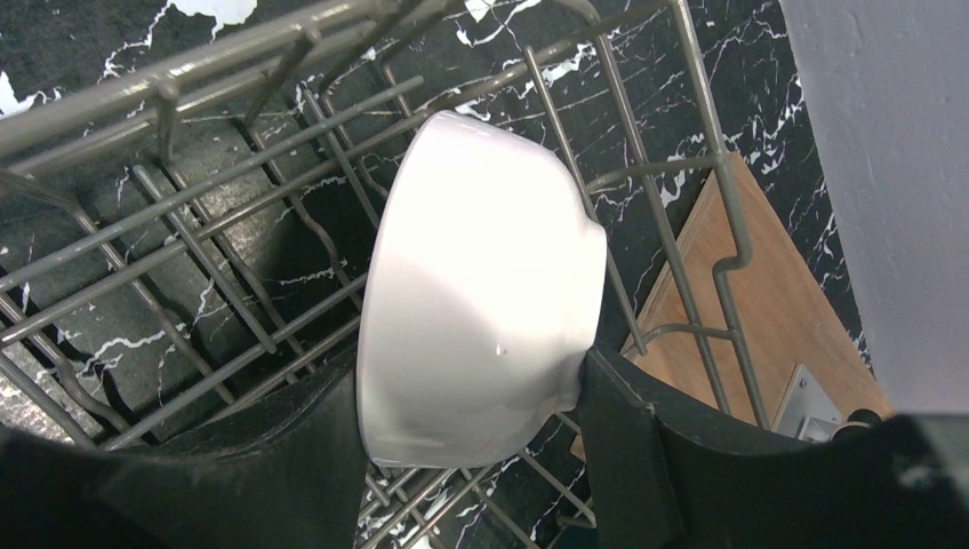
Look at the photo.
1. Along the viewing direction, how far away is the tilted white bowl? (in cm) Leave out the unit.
10.7
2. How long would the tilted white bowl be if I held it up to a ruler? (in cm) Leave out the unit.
8.7
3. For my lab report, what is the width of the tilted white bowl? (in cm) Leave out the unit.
5.6
